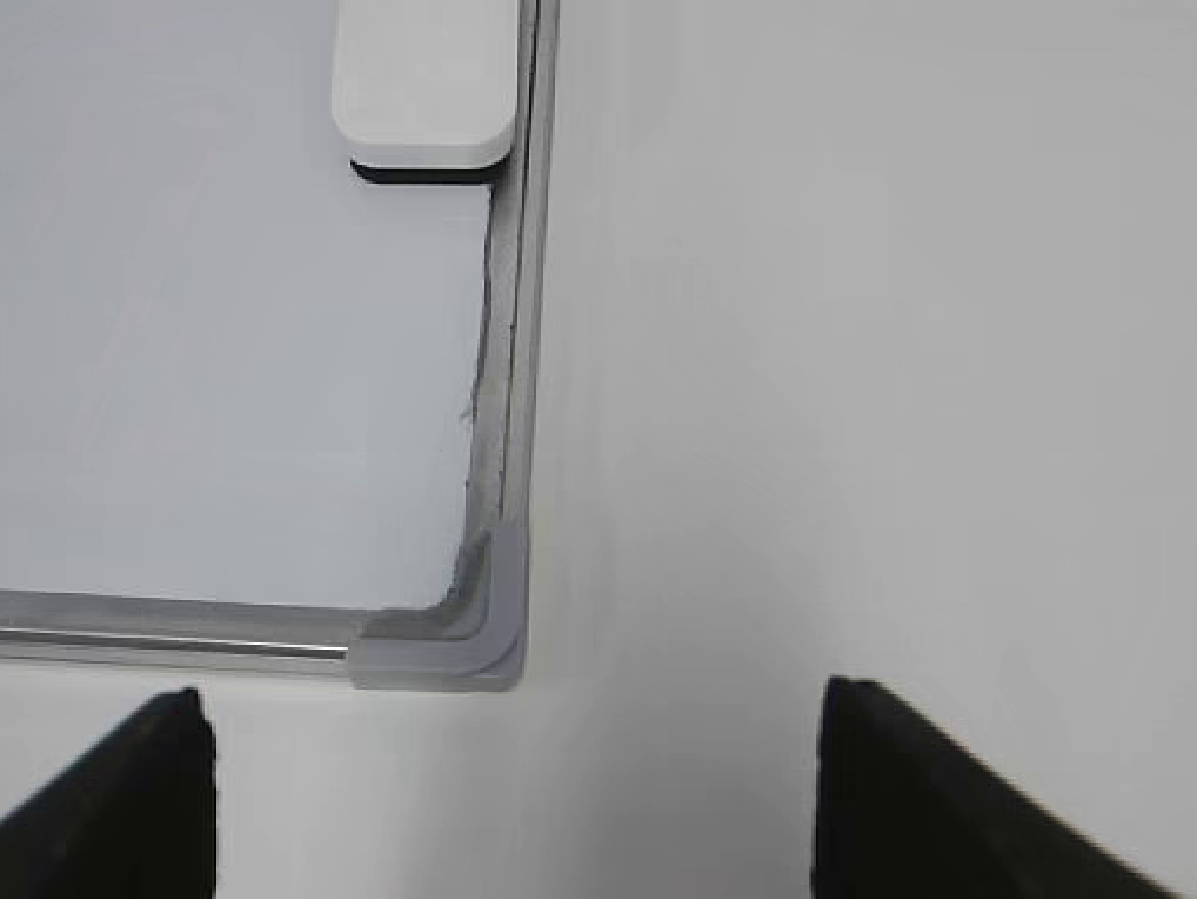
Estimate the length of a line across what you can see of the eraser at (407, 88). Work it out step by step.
Physical size: about 6.1 cm
Opposite edges: (330, 88), (516, 88)
Apparent size = 516 - 330 = 186 px
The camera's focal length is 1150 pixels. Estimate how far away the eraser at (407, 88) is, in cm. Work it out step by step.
Depth = focal length * physical size / apparent size = 1150 * 6.1 / 186 = 37.7 cm
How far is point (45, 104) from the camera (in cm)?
41.0
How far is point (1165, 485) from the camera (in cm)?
34.2
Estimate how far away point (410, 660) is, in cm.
30.8
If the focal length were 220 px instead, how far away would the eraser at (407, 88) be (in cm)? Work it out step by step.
Depth = focal length * physical size / apparent size = 220 * 6.1 / 186 = 7.2 cm
